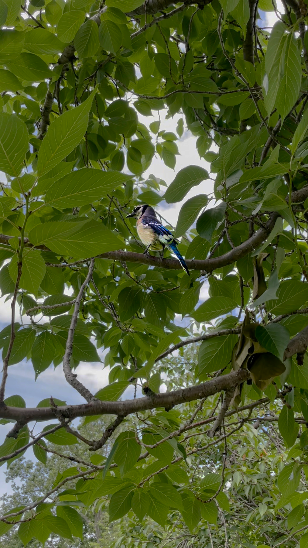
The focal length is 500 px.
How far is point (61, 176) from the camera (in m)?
0.59
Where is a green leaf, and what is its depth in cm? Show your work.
Pixel: (75, 238)
Endpoints: (28, 234), (123, 244)
Apparent span = √((123 − 28)² + (244 − 234)²) = 96 px
Actual span ≈ 11.5 cm
Depth = focal length × actual span ÷ apparent span = 500 × 11.5 ÷ 96 = 59.9 cm
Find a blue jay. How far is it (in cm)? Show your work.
Pixel: (155, 233)
Endpoints: (134, 208), (189, 274)
Apparent span = √((189 − 134)² + (274 − 208)²) = 86 px
Actual span ≈ 24.5 cm
Depth = focal length × actual span ÷ apparent span = 500 × 24.5 ÷ 86 = 142.4 cm
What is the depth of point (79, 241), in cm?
61.9
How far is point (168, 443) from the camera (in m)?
0.87
